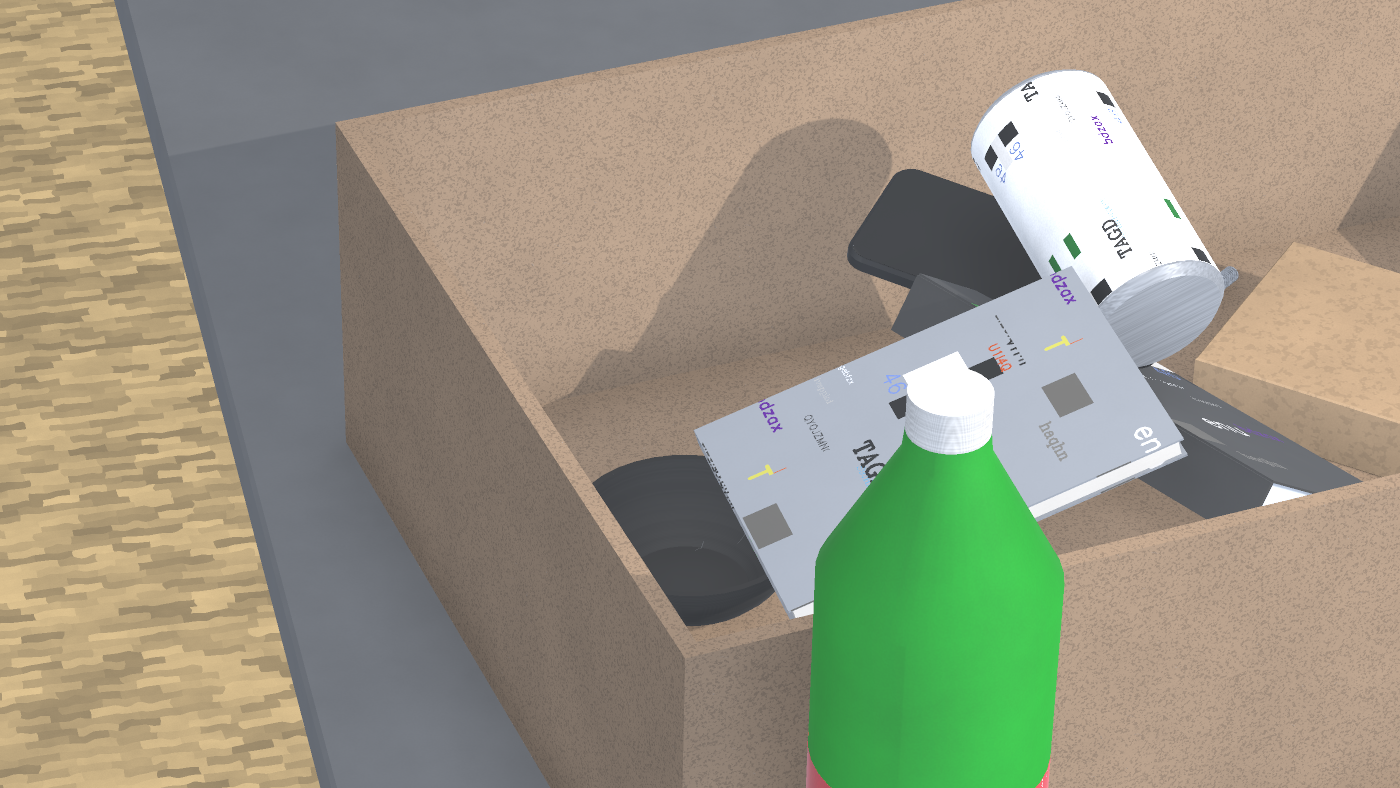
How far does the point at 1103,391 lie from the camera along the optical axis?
5.974 ft

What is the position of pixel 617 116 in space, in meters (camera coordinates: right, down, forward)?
(-0.037, -0.123, 1.987)

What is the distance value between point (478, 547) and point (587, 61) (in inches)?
20.06

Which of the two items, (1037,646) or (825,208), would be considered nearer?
(1037,646)

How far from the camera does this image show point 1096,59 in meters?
2.08

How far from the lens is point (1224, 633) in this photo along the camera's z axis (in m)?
1.74

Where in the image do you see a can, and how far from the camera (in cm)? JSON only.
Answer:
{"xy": [1097, 209], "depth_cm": 188.8}

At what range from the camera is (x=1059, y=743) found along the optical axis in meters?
1.74

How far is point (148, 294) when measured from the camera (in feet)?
12.11

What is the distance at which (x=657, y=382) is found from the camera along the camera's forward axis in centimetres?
207.5

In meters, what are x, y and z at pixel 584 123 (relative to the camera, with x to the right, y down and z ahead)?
(-0.051, -0.120, 1.982)

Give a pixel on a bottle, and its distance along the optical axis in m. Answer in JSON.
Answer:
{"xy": [936, 614], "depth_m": 1.542}

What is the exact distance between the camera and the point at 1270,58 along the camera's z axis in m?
2.12

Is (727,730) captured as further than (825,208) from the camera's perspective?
No

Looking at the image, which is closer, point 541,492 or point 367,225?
point 541,492

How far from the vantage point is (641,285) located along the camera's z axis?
80.49 inches

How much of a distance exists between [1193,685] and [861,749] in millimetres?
218

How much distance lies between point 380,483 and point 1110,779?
0.40 metres

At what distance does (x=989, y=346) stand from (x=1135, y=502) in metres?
0.18
